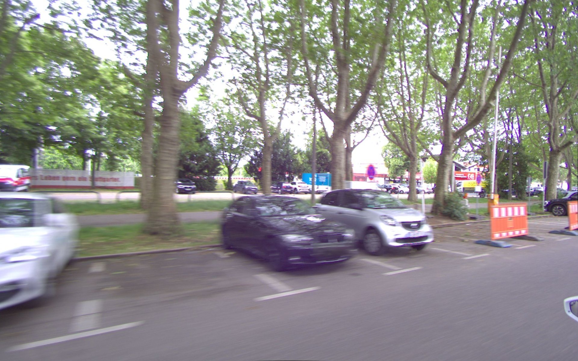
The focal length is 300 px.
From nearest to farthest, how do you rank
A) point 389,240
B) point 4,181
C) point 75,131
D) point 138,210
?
point 389,240, point 138,210, point 4,181, point 75,131

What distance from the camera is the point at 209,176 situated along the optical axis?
36676 mm

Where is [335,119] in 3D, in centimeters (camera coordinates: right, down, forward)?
(188, -259, 1255)

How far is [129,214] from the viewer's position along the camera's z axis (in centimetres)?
1318

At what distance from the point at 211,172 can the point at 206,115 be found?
22.2 ft

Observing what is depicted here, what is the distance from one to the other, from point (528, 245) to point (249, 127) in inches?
1274

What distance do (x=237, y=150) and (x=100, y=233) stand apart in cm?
2932

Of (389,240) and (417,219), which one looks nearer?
(389,240)

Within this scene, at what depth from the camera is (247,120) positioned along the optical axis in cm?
4061

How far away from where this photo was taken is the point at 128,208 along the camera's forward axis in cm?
1459

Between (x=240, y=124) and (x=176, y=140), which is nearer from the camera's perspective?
(x=176, y=140)

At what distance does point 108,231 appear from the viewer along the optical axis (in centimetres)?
904

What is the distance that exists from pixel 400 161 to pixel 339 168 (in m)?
43.5

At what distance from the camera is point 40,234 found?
403 centimetres

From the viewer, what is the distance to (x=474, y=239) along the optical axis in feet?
28.0

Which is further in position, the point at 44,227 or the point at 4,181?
the point at 4,181

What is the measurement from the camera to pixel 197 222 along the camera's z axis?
437 inches

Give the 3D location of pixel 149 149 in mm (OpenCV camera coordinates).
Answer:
(-7228, -1606, 15136)

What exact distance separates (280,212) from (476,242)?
5673 millimetres

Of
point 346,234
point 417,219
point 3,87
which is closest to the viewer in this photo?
point 346,234

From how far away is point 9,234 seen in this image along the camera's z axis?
362cm

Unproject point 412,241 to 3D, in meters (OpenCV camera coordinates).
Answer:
(2.80, 1.32, 6.86)

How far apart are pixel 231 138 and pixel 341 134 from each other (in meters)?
26.3
